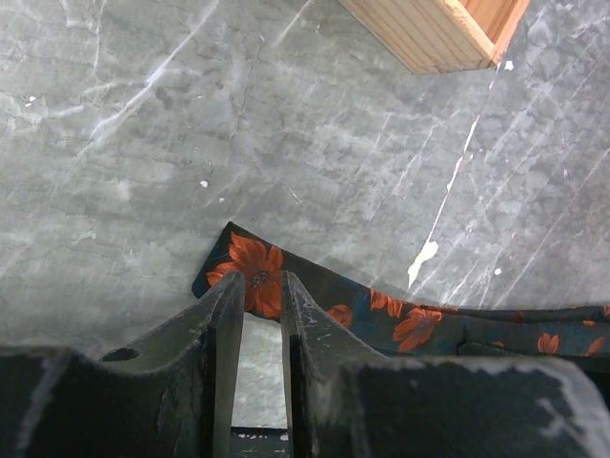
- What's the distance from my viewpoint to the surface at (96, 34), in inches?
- 5.7 in
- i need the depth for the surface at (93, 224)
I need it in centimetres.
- 16.0 cm
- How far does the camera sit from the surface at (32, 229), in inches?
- 5.9 in
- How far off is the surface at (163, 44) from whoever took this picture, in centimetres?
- 15.8 cm
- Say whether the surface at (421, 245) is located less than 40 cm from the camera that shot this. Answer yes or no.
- yes
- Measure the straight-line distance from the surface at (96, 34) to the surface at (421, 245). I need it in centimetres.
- 20.6 cm
